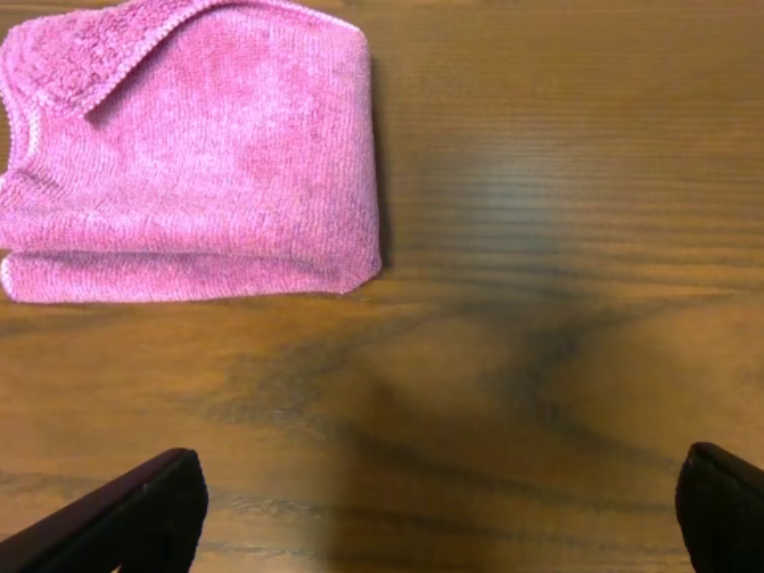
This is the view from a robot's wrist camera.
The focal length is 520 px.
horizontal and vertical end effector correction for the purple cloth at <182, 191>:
10 cm left, 2 cm up
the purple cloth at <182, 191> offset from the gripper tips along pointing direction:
12 cm
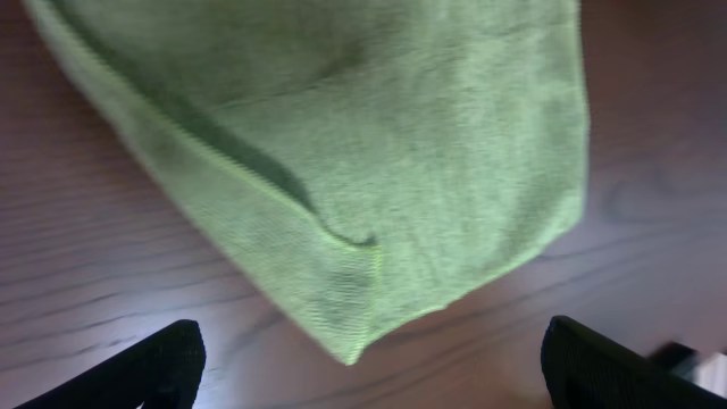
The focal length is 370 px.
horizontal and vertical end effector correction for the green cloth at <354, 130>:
1 cm left, 2 cm up
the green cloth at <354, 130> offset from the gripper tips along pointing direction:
13 cm
